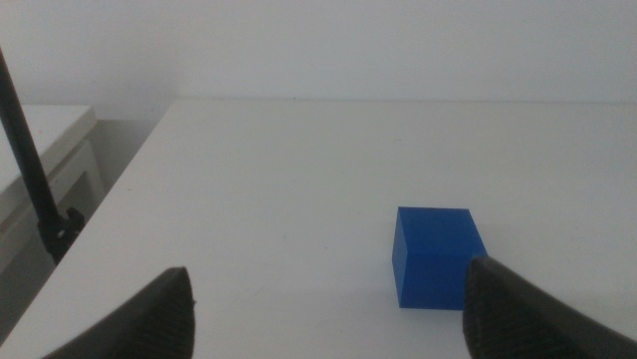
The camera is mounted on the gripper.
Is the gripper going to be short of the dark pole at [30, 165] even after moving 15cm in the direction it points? Yes.
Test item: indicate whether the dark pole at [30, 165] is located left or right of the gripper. Left.
